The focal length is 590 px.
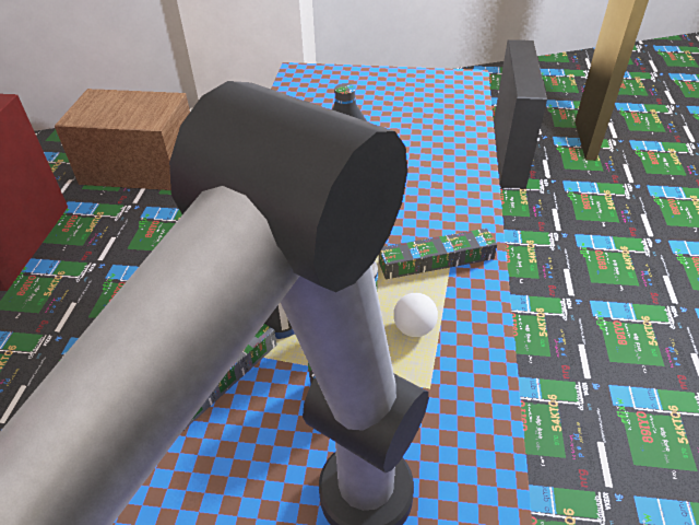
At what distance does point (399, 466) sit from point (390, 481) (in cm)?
5.9

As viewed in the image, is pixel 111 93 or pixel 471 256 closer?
pixel 471 256

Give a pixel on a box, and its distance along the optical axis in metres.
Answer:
[437, 253], 0.989 metres

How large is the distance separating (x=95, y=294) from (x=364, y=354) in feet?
6.502

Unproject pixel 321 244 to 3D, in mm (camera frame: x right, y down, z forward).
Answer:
(-13, -8, 276)

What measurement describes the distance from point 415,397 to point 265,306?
300mm

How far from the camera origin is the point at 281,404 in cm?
82.9

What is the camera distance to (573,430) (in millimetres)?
1747

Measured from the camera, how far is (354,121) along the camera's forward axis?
0.955ft

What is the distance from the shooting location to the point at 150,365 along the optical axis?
262 millimetres

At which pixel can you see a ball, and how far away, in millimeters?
(415, 315), 864 millimeters

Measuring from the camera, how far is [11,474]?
0.811ft

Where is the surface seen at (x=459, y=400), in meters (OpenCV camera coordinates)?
(0.154, 0.193, 0.827)

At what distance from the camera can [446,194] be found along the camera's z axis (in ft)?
3.812

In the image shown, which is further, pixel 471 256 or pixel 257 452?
pixel 471 256

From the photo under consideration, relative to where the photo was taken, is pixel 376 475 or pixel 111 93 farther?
pixel 111 93

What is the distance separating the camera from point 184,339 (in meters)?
0.268

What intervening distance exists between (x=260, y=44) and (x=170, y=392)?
276.0 cm

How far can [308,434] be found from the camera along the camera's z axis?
0.794 metres
